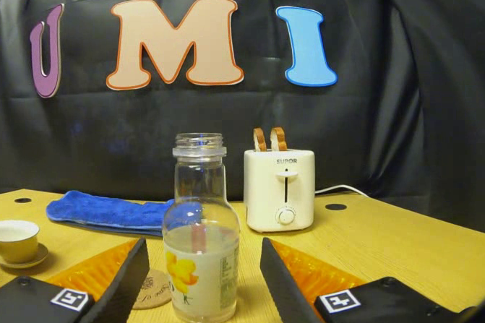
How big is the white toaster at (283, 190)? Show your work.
Real size ~ 13.0 cm
Edge pixels: (243, 190), (314, 190)
Size in pixels = 314 - 243 = 71 px
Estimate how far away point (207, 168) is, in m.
0.161
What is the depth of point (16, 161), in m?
0.620
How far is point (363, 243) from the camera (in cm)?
29.3
